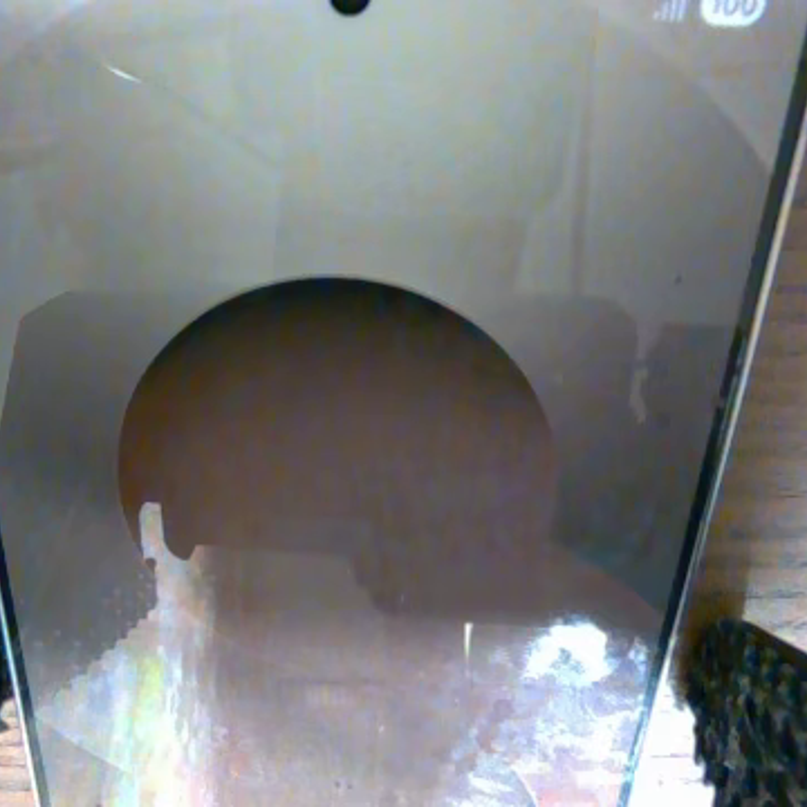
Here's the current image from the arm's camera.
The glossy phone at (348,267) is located 2.1 inches from the end effector's fingertips.
